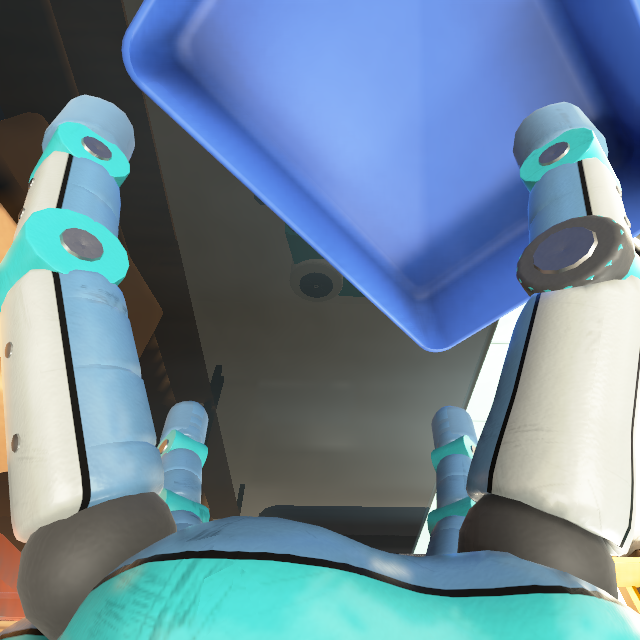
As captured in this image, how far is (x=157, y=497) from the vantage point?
0.05 m

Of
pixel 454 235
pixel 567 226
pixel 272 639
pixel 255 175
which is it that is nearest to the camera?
pixel 272 639

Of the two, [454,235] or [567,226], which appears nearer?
[567,226]

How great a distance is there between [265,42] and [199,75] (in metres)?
0.03

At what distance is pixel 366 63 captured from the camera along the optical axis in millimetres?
183

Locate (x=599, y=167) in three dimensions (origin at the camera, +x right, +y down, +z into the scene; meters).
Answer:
(0.048, -0.026, 0.068)

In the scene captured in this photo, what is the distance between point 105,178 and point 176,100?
4.10 inches

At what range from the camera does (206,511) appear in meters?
0.12

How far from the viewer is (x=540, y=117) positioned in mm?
86

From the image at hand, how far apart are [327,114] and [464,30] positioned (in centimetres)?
6.9

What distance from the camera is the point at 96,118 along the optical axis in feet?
0.27

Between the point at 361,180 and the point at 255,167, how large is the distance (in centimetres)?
6.4

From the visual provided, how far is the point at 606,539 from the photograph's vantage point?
4.5cm

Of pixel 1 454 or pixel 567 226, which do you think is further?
pixel 1 454

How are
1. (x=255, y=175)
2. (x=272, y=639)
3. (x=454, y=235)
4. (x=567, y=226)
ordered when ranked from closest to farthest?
(x=272, y=639) → (x=567, y=226) → (x=255, y=175) → (x=454, y=235)

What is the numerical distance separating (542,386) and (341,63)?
0.18 meters

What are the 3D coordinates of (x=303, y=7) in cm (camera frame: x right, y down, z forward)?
(-0.7, -13.5, 17.1)

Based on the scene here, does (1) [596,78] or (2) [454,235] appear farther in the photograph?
(2) [454,235]

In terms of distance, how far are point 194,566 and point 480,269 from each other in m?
0.24

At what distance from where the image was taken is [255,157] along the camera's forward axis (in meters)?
0.19

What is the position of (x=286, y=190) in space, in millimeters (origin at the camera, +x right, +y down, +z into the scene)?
(-16, -63, 194)

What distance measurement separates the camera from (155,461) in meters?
0.05

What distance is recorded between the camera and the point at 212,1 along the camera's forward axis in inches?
6.67
